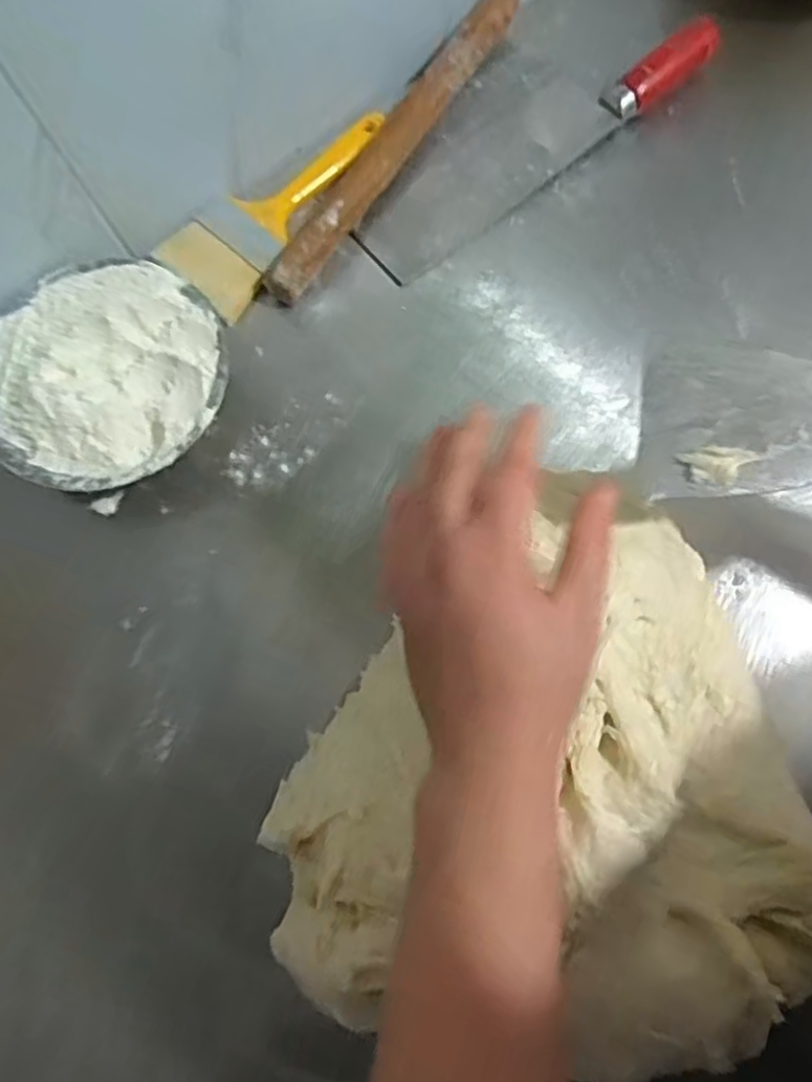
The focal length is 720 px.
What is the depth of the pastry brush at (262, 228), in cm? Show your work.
Edges: (377, 111), (206, 301)
Actual size across the line of sight ≈ 18.5 cm
Size in the image = √((377 - 206)² + (301 - 111)²) = 256 px
Depth = focal length · actual size / size in the image = 720 · 18.5 / 256 = 52.0 cm
